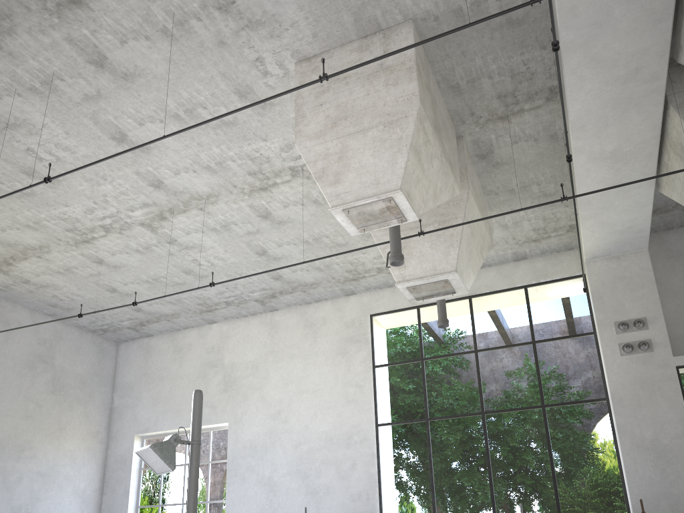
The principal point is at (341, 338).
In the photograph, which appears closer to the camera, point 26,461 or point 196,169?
point 196,169

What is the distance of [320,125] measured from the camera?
8632 mm

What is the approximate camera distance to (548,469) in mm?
25633

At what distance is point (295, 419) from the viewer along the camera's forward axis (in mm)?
17264

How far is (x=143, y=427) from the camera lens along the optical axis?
19508 millimetres

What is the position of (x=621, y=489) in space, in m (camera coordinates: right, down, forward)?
(11.58, 6.29, 24.30)

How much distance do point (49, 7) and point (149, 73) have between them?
1600 millimetres

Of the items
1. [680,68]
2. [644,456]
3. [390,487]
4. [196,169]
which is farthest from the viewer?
[390,487]

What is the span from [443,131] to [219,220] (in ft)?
20.1

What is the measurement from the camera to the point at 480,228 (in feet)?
38.0

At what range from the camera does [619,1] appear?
7489mm

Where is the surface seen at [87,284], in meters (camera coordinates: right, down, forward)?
(-7.17, -1.50, 16.56)

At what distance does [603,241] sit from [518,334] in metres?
21.1

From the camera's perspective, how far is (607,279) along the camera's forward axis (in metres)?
14.1

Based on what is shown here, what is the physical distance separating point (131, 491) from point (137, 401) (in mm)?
2997

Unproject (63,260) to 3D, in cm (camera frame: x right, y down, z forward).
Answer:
(-719, -200, 1517)

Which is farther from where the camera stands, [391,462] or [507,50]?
[391,462]

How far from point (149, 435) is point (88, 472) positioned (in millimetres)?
2157

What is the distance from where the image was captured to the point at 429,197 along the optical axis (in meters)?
8.74

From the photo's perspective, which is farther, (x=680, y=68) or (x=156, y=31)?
(x=680, y=68)

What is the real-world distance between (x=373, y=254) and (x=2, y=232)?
894cm

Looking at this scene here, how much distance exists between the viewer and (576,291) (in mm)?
29930

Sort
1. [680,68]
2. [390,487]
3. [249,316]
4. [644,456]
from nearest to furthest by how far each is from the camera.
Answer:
[680,68], [644,456], [249,316], [390,487]
